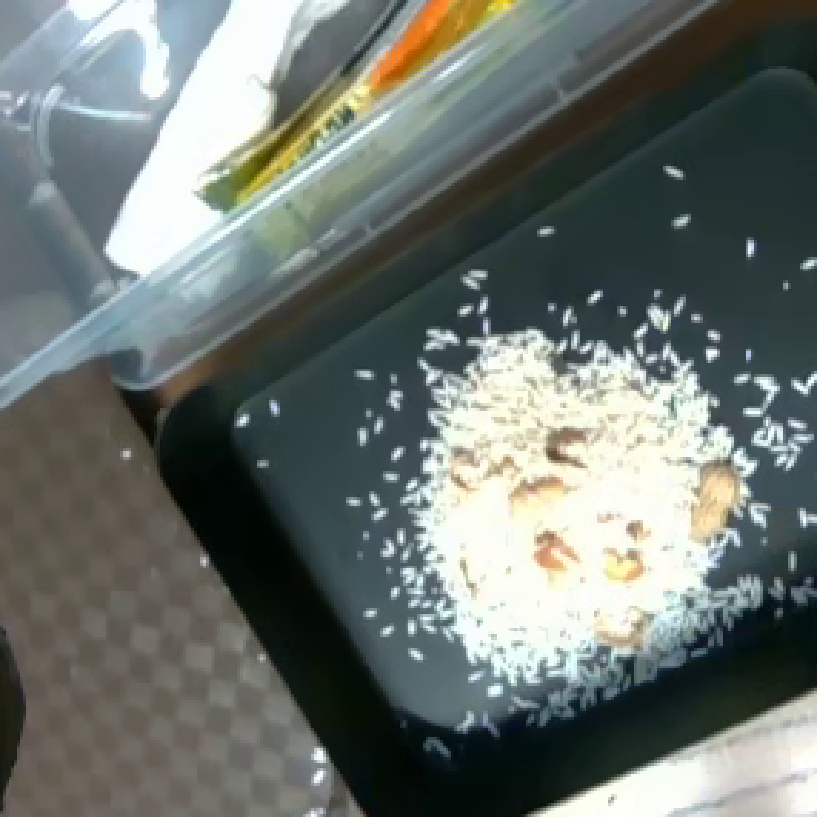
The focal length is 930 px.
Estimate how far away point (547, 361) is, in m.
0.332
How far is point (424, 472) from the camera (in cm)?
34.8
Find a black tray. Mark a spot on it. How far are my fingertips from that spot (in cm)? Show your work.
Where the fingertips would meet: pixel (461, 710), depth ~ 9.5 cm
Black tray: pixel (787, 135), depth ~ 30.4 cm
Forward = object depth - fingertip depth = 30.4 - 9.5 = 20.9 cm
Right of the fingertips ~ 10.7 cm
Down from the fingertips ~ -11.2 cm
Total distance = sqrt(forward**2 + right**2 + down**2) = sqrt(20.9**2 + 10.7**2 + (-11.2)**2) = 26.0 cm
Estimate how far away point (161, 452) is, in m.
0.349
